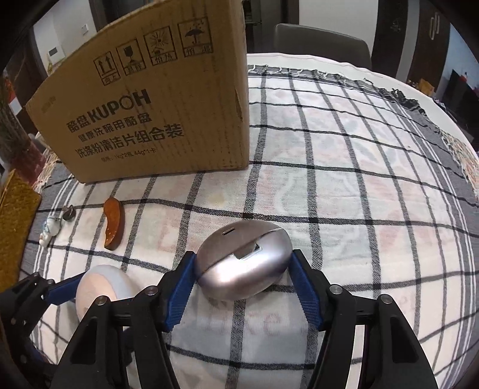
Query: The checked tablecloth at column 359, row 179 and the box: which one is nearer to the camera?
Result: The box.
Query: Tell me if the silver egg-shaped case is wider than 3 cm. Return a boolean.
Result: True
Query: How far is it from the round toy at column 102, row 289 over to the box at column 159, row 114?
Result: 13.0 cm.
